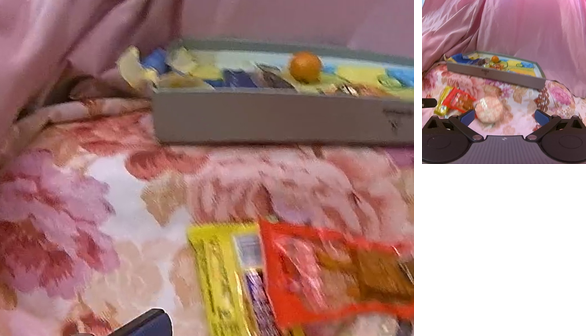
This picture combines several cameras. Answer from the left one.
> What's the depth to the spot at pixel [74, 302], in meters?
0.231 m
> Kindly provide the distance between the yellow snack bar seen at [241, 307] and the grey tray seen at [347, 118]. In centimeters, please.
14.1 cm
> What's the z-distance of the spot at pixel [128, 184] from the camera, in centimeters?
25.4 cm
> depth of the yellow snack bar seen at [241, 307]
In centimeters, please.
21.6 cm
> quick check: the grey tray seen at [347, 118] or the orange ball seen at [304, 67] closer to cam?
the grey tray
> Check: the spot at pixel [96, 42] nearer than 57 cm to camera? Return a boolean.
true
